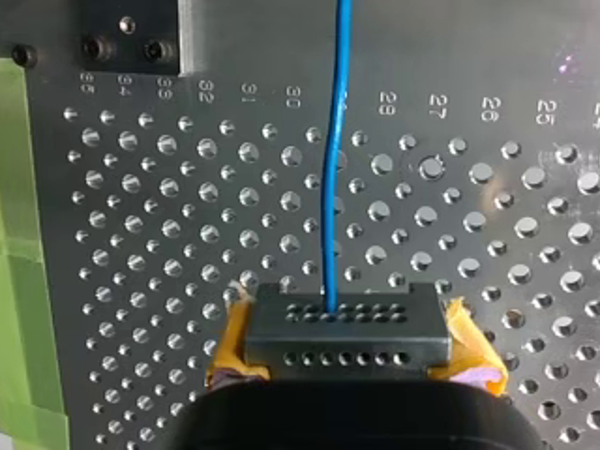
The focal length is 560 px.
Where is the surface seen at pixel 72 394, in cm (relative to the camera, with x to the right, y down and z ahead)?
(-12.7, 9.5, 32.4)

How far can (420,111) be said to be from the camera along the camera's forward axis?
0.732 ft

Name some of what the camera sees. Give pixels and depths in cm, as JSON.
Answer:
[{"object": "desk", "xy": [544, 233], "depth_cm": 21.9}]

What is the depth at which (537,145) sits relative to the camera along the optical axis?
0.21 metres

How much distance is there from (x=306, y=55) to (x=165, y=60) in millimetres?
61

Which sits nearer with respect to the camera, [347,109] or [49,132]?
[347,109]

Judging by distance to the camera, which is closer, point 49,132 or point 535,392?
point 535,392

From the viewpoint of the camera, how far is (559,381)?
0.23 m

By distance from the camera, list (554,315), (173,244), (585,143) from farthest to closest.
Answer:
(173,244) → (554,315) → (585,143)

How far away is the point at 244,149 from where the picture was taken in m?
0.25

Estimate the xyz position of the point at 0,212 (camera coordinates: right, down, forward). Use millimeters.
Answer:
(-155, -6, 305)

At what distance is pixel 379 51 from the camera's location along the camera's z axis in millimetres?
222

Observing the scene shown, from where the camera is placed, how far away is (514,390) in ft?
0.79

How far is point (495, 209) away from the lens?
223 mm

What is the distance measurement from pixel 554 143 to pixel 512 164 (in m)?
0.02

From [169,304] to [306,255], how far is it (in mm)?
80

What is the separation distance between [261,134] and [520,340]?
0.465 feet

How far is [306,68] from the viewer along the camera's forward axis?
23.3 centimetres
